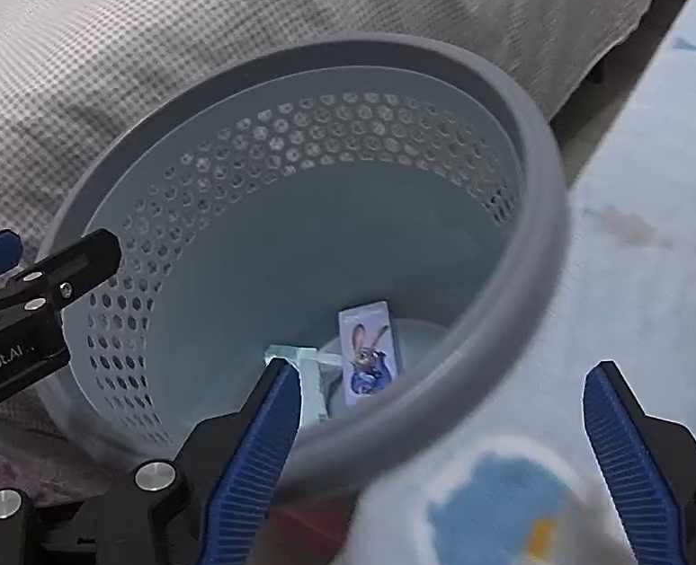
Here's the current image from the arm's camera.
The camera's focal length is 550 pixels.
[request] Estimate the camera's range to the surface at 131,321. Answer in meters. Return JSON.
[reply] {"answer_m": 0.323}
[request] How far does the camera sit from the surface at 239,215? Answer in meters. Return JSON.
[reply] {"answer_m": 0.384}
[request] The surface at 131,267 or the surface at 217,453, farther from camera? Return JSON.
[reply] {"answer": "surface at 131,267"}
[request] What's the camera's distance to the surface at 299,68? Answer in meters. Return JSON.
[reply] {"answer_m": 0.322}
